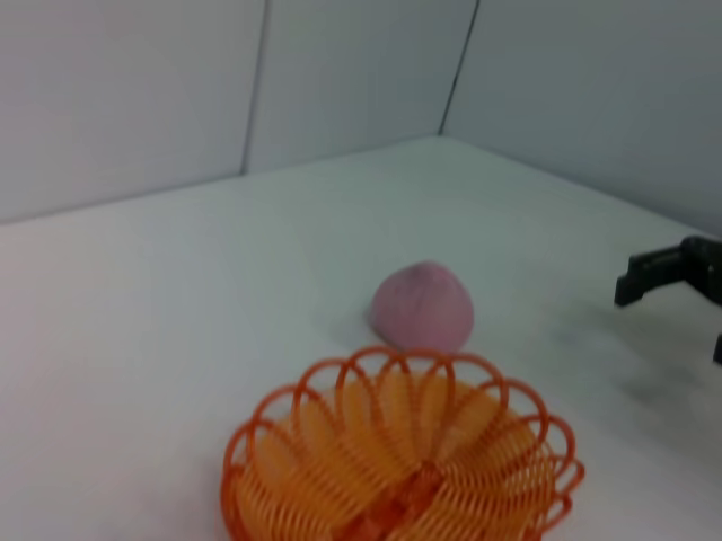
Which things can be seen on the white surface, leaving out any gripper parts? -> A woven basket and a pink, peach-like object
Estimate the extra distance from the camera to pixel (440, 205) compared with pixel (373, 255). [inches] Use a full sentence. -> Relative to the camera, pixel (440, 205) is deeper than pixel (373, 255) by 5.2 inches.
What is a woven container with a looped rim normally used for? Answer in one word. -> Holding
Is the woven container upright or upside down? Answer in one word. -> Upright
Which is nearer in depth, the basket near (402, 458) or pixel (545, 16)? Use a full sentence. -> In this photo, of the basket near (402, 458) and pixel (545, 16), the one closer to the camera is the basket near (402, 458).
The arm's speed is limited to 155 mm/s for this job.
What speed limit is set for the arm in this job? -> 155 mm/s
